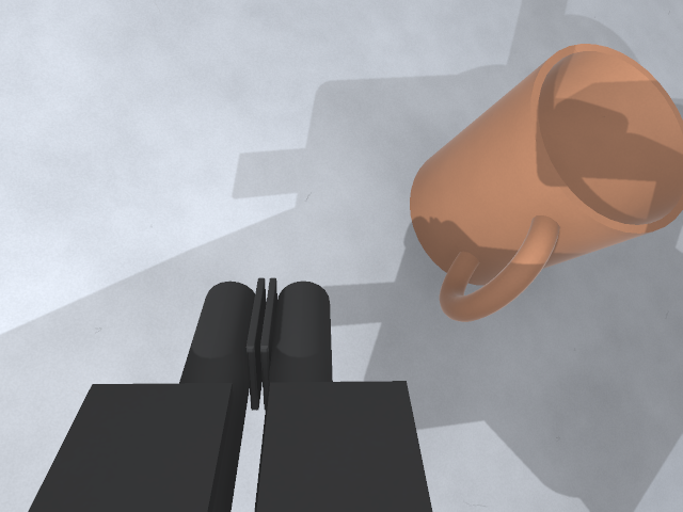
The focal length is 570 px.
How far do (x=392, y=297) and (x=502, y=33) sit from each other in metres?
0.171

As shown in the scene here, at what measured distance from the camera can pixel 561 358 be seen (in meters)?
0.278

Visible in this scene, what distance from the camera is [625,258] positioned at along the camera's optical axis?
30.8 cm

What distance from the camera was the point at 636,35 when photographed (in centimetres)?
35.8

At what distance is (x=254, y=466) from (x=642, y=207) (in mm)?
181

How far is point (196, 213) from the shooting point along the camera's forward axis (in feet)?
0.768

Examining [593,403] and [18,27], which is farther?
[593,403]

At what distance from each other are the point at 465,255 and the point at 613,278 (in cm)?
10.9

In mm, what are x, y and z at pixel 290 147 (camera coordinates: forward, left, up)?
(256, 23, 49)

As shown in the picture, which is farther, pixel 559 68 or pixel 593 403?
pixel 593 403

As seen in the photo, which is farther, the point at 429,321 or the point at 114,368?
the point at 429,321

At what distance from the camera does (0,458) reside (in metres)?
0.191

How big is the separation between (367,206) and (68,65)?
0.454 ft

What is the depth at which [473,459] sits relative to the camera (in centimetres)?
24.9

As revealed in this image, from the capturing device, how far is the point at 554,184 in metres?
0.185

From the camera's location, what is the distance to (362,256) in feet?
0.836

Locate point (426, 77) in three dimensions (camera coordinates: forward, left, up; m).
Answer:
(0.292, -0.044, 0.092)

